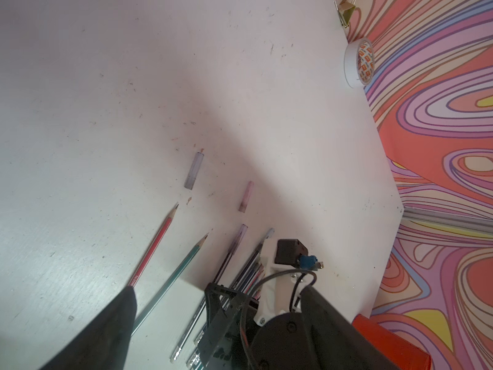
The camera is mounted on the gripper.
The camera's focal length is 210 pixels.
do i go right to grab the green pencil at (178, 271)? Reply YES or NO.
Answer: NO
do i go right to grab the red pencil at (170, 216)? Reply YES or NO.
Answer: NO
Robot, how far forward along the gripper's pointing direction is the red pencil at (170, 216) from your fingertips? Give it in mm. Number only.
Answer: 145
Please tell me the depth of the green pencil at (178, 271) as seen from the camera. Give it in mm. Number only.
Answer: 267
